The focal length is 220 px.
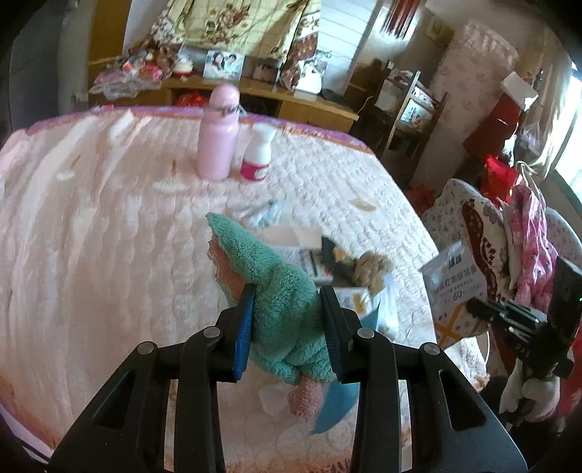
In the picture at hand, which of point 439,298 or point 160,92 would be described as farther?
point 160,92

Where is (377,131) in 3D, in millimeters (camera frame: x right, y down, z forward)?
(634, -755, 1373)

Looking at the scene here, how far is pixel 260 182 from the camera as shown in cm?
40.9

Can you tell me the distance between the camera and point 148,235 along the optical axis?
0.884 ft

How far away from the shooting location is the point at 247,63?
1.19m

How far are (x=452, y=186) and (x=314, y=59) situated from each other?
1.27 metres

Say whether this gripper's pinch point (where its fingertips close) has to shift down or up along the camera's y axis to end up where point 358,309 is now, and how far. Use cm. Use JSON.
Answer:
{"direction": "down", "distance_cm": 4.9}

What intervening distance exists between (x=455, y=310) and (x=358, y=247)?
203mm

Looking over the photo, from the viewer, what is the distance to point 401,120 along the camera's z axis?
123.7 centimetres

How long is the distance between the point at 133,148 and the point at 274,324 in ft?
1.65

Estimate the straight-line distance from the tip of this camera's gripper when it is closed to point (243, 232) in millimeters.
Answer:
49

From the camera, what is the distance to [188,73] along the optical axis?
102.7 cm

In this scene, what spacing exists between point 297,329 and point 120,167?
0.45m

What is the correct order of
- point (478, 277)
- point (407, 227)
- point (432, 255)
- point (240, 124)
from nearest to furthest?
point (478, 277), point (432, 255), point (407, 227), point (240, 124)

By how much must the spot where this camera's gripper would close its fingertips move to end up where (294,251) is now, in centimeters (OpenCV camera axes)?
(0.8, -1.8, 16.0)

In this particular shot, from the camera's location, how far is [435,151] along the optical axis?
1.38 m

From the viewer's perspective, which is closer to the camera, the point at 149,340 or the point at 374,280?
the point at 149,340

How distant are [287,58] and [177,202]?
127.2cm

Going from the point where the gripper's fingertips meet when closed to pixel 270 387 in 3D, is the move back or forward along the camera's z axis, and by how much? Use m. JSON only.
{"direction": "forward", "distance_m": 0.065}

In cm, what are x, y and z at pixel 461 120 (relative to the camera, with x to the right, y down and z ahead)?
(134.6, -91.2, 116.0)

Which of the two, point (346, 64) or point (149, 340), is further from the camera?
point (346, 64)

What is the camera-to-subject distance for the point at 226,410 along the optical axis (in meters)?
0.17

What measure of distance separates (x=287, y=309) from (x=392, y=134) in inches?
60.30

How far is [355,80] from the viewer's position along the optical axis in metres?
1.38

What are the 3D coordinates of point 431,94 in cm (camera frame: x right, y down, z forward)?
(110.0, -109.7, 118.4)

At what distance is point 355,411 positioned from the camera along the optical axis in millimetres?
192

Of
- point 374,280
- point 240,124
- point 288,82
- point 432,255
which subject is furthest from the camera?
point 288,82
